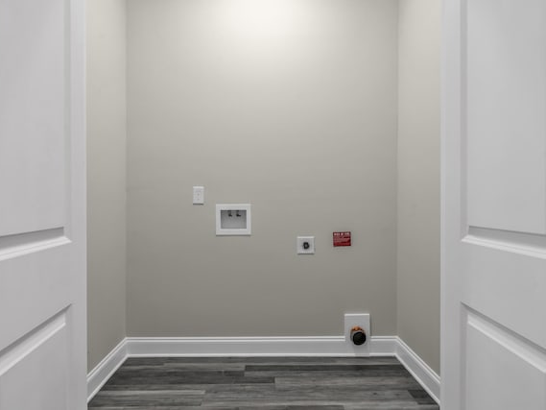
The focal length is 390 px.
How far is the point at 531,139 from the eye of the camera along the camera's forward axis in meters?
0.77

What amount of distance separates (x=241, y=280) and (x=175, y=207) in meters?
0.63

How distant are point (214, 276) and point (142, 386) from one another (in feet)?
2.40

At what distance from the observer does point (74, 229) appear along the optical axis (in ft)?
3.43

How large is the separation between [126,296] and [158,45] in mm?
1594

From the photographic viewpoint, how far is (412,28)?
2.28 meters

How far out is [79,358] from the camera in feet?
3.52

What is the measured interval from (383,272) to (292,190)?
2.57ft

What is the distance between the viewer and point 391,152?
98.5 inches

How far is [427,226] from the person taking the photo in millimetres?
2068

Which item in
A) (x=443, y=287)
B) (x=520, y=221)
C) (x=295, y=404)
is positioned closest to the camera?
(x=520, y=221)

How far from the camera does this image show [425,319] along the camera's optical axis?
210cm

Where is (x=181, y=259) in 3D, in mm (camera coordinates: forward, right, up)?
(2477, -580, -348)

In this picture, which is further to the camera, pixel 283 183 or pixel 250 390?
pixel 283 183

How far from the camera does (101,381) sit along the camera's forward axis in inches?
81.8

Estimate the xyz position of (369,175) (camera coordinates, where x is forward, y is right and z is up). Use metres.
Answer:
(2.50, 0.62, 0.19)

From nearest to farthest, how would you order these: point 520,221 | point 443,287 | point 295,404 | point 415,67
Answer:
1. point 520,221
2. point 443,287
3. point 295,404
4. point 415,67

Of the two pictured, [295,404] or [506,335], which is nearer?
[506,335]

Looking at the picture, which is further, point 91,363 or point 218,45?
point 218,45

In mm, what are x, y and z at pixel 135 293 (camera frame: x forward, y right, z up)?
(2469, -871, -560)

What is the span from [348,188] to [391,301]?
0.77 metres

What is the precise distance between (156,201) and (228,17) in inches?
48.9

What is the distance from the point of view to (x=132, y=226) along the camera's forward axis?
2.47 m
